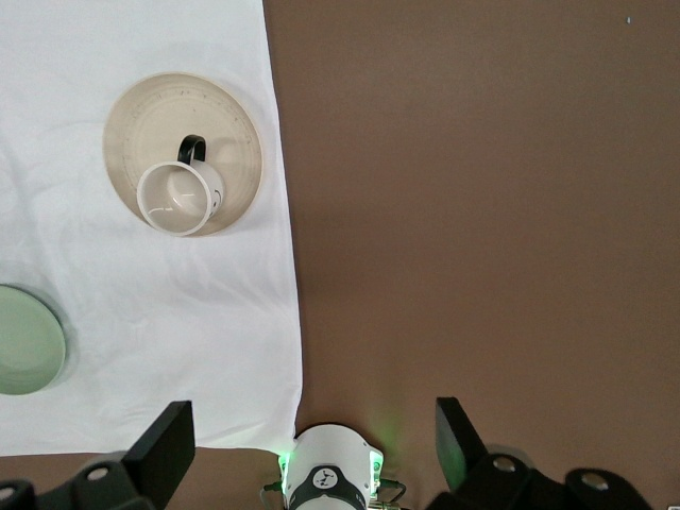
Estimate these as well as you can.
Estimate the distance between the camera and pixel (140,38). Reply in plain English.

From the lens, pixel (140,38) is about 55 cm away.

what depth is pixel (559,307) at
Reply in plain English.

From the viewpoint of this photo, pixel (559,307) is 65 cm away.

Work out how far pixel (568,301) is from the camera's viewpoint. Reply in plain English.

The picture puts pixel (568,301) at a depth of 65 cm.

